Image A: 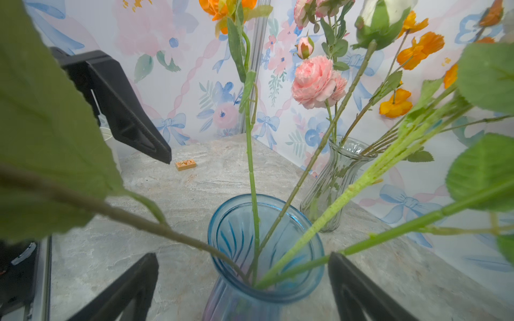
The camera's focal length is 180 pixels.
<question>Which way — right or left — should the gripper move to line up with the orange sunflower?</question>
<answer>right</answer>
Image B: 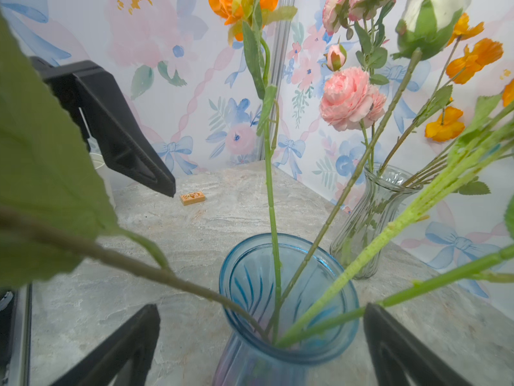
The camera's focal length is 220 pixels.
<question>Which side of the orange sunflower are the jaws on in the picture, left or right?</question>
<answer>left</answer>
